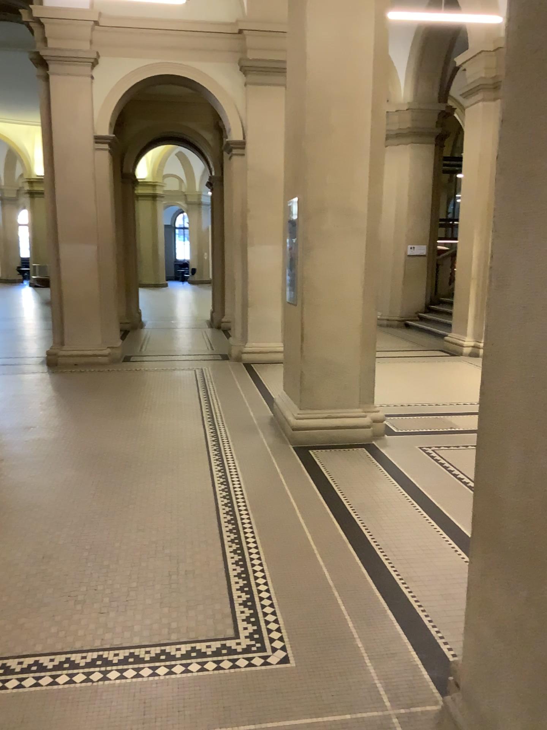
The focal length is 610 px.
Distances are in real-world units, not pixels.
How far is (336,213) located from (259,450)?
6.64 feet

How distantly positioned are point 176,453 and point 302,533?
161cm

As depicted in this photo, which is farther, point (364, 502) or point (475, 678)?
point (364, 502)

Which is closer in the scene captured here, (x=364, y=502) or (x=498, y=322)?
(x=498, y=322)

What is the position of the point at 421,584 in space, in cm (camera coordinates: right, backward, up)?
(73, -297, -112)

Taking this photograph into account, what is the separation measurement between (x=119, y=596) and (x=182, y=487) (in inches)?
52.2

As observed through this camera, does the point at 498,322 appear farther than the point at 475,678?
No

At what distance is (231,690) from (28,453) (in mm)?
3091

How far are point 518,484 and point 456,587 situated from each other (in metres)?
1.58

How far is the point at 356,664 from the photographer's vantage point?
2393 mm

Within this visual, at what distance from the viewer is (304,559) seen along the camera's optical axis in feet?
10.6

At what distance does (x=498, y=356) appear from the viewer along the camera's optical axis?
1.63 meters

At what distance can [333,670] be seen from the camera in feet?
7.75

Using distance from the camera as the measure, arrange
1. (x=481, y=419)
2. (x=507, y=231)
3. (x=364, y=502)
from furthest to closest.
(x=364, y=502) → (x=481, y=419) → (x=507, y=231)

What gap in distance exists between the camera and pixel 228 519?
3686mm

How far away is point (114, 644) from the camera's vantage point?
250 cm

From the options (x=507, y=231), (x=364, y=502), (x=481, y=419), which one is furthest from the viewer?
(x=364, y=502)

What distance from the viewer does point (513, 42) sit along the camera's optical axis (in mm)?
1507

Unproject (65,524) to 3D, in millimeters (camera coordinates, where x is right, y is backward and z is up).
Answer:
(-1221, -3574, -989)

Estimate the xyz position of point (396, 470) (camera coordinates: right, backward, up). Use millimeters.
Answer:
(926, -4531, -849)

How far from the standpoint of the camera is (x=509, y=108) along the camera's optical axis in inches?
59.8

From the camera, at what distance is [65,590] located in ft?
9.47

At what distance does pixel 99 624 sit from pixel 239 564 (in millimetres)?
785
